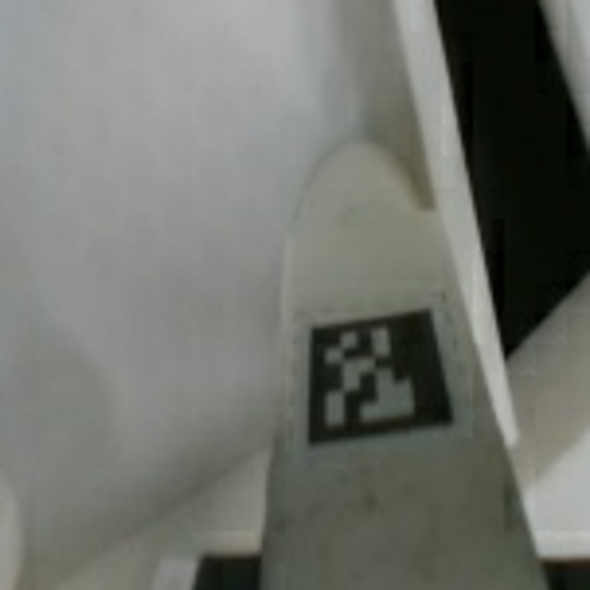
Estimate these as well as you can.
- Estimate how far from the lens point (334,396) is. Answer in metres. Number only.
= 0.083
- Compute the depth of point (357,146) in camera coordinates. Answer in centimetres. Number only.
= 14.3
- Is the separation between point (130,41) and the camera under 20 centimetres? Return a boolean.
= true
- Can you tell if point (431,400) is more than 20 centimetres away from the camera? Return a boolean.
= false
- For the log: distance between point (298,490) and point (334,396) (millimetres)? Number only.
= 12
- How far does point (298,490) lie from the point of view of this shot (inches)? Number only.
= 2.9
